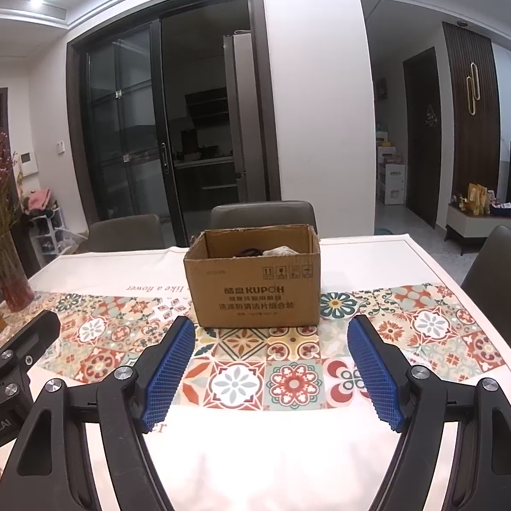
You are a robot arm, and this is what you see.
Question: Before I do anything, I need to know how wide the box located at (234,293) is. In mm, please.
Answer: 228mm

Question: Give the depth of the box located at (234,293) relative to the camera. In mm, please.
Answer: 451mm

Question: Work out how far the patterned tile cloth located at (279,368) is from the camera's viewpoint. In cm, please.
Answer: 39.6cm

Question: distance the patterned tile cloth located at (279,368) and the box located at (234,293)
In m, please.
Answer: 0.150m

